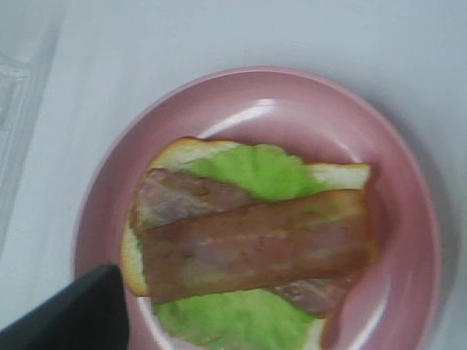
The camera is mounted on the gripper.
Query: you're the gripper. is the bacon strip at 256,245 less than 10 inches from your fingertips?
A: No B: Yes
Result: B: Yes
